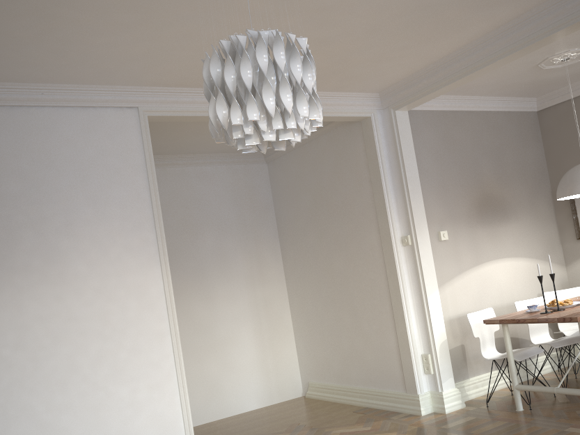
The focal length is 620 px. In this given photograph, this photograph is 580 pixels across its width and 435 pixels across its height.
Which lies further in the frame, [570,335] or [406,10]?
[570,335]

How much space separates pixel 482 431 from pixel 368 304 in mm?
1644

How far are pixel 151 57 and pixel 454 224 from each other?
3.21m

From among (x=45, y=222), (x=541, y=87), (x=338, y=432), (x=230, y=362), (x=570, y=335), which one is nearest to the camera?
(x=45, y=222)

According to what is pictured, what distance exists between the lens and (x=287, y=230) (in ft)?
22.5

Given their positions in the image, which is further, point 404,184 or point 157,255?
point 404,184

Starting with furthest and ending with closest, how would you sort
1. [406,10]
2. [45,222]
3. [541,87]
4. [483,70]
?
[541,87]
[483,70]
[45,222]
[406,10]

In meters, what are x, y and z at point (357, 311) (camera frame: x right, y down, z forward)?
(0.65, 0.90, 5.86)

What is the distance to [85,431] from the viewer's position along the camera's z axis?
386cm

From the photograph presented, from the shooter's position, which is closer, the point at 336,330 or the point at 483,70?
the point at 483,70

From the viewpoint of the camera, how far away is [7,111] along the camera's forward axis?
3960 millimetres

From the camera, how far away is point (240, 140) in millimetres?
1909

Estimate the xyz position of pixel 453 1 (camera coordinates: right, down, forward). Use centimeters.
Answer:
(97, -128, 369)

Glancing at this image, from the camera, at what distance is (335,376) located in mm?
6285

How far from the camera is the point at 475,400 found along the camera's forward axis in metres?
5.35

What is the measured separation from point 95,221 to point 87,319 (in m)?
0.64

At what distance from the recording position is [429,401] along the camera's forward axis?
5199 mm

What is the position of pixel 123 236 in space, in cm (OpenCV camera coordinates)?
(-112, 13, 419)

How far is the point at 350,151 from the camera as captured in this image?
226 inches

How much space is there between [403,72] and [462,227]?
1682 mm

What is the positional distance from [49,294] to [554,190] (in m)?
5.08

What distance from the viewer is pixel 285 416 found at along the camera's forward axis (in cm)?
597

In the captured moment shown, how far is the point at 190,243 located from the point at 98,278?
2.47 m
